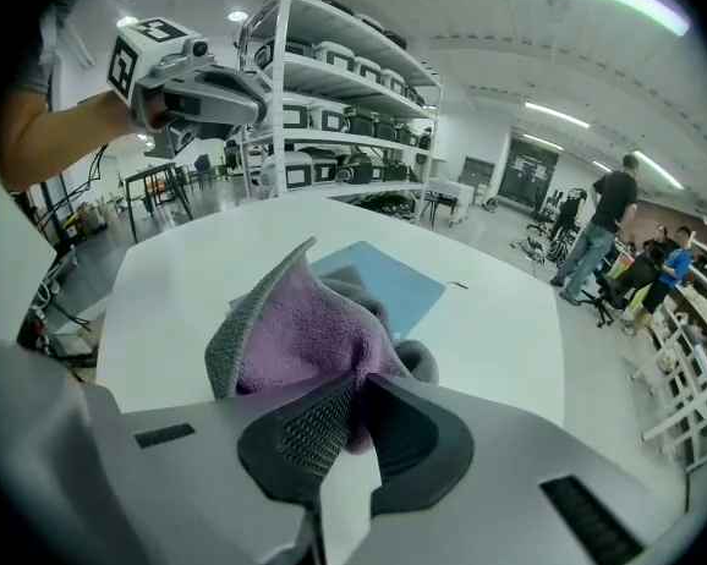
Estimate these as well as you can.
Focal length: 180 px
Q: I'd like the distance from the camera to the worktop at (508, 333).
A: Its depth is about 0.179 metres.
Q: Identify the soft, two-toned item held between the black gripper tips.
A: It is a towel-like cloth, purple on one side and grey on the other.
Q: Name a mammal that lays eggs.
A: The platypus is a mammal that lays eggs.
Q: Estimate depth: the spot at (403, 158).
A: 2.262 metres.
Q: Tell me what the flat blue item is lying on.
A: The white table.
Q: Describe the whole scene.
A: A gripper is pinching a piece of fabric over a white table in a bright, busy workshop. Another gripper with black-and-white markers is held up by a person's arm at the upper left. Behind the table are white shelves full of bins or cases, and a few people are on the right.
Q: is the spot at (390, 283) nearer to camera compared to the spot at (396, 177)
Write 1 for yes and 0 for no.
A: 1
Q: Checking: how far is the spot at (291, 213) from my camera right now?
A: Maybe 0.455 metres.
